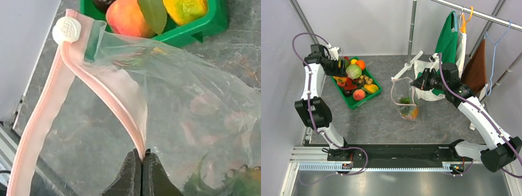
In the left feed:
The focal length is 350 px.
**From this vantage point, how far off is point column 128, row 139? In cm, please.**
Approx. 55.0 centimeters.

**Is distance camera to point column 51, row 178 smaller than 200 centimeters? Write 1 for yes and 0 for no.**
1

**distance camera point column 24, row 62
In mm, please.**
Approx. 845 millimeters.

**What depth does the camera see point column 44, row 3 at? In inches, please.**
Approx. 32.3 inches.

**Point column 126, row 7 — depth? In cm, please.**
Approx. 49.7 centimeters.

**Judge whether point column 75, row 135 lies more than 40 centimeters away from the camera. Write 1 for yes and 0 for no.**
1

